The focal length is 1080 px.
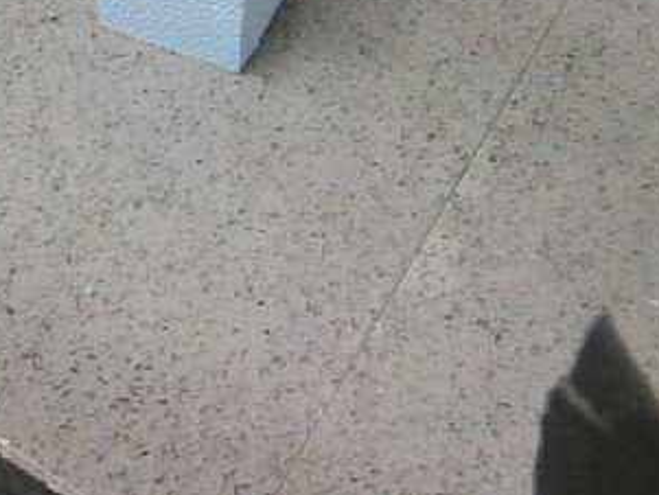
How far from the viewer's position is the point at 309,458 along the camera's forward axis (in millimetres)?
327

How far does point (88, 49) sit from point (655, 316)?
0.720 feet

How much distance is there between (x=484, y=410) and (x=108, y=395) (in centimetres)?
11.5

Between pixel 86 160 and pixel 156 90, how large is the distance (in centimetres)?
4.0

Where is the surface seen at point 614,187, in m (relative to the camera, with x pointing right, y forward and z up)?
(0.097, 0.393, 0.021)

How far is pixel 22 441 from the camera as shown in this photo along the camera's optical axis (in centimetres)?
31.8

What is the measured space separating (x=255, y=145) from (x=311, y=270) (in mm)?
54

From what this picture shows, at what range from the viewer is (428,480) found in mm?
329

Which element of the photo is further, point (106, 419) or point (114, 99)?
point (114, 99)

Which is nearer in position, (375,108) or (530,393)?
(530,393)

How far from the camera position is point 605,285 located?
371 mm

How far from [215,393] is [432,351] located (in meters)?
0.070

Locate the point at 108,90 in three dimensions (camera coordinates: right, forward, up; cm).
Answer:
(-8.1, 39.1, 5.8)

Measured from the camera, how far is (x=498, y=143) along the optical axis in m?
0.398

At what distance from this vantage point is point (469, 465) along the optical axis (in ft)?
1.093

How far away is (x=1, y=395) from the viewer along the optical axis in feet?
1.064

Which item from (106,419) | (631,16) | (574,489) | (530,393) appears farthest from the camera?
(631,16)

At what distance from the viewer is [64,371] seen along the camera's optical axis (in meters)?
0.331

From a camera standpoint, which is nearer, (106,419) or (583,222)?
(106,419)

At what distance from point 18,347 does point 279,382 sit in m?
0.083

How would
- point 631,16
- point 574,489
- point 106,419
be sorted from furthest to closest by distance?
point 631,16 > point 106,419 > point 574,489

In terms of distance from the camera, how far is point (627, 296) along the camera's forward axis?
37.0 centimetres

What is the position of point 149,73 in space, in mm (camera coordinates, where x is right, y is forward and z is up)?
(-67, 397, 65)
